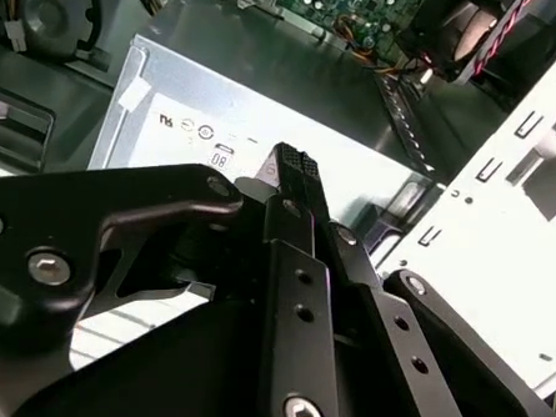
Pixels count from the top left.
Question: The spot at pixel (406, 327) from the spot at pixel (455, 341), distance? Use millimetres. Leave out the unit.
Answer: 17

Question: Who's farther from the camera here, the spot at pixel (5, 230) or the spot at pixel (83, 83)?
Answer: spot at pixel (83, 83)

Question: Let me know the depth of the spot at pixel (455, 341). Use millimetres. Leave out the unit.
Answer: 106

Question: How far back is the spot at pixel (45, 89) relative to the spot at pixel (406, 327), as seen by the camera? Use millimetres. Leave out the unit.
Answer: 214

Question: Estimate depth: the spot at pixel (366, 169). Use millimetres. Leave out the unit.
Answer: 217

